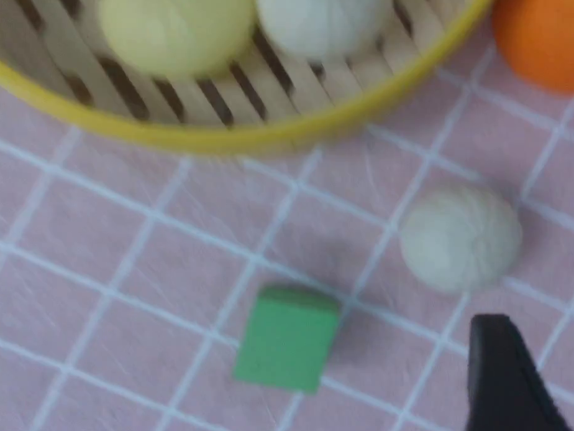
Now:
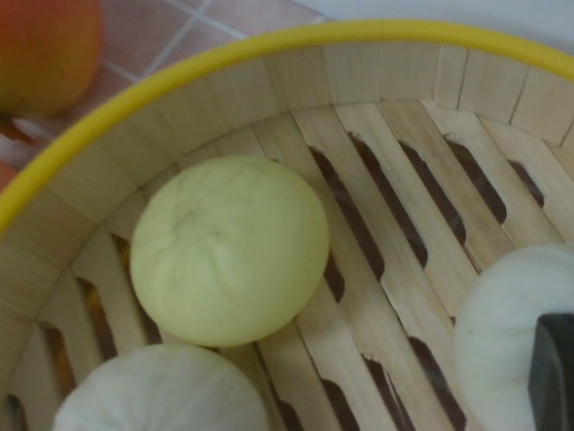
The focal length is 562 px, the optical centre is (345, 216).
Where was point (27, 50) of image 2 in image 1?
out of view
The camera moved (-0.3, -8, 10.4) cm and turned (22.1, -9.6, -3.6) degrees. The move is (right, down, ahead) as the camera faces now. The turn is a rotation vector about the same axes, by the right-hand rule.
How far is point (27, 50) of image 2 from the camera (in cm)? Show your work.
In image 1: out of view, so can't triangulate
Depth by eye: about 18.9 cm
